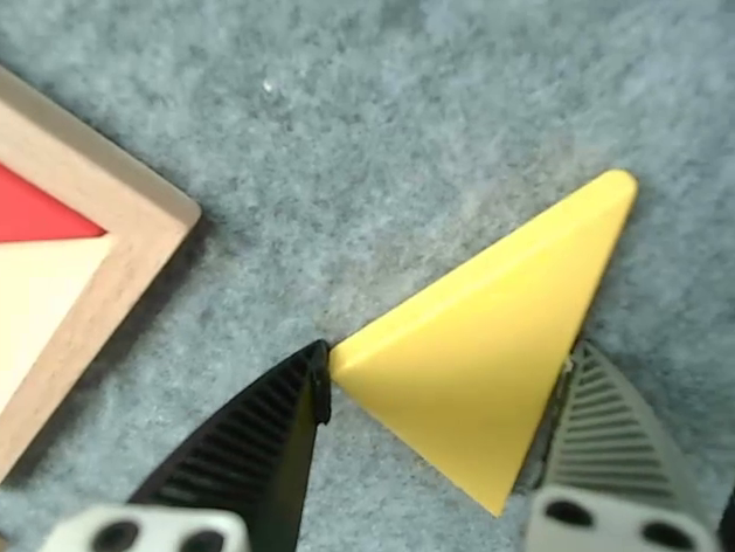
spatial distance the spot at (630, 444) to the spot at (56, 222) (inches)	4.1
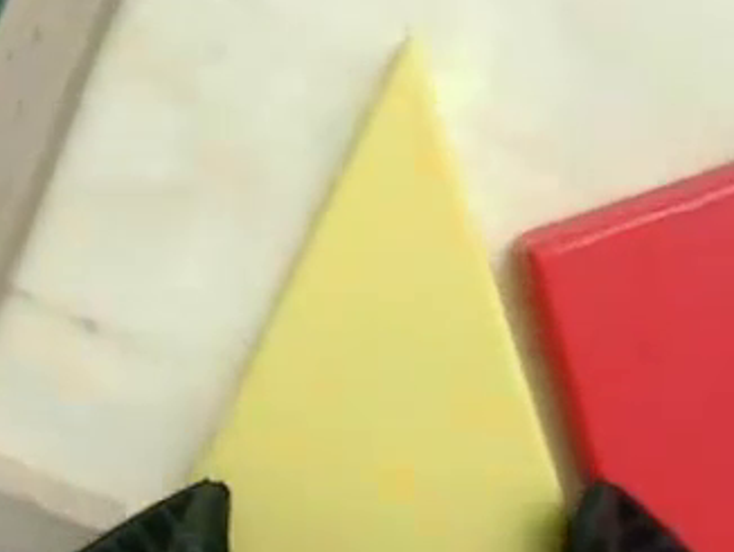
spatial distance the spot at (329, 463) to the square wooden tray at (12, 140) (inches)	2.1
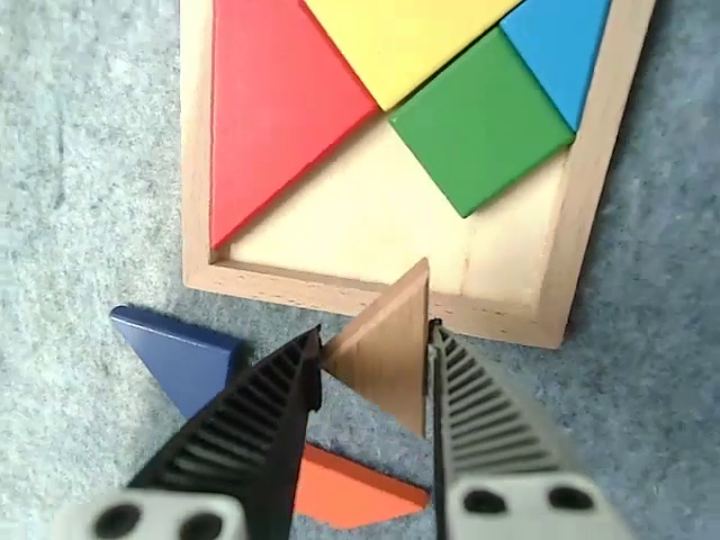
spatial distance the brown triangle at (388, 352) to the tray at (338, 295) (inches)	1.9
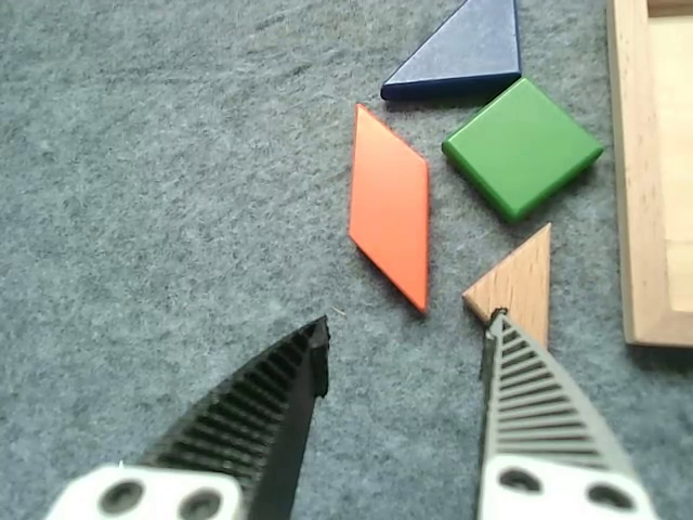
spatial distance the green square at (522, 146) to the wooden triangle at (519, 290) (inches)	1.8
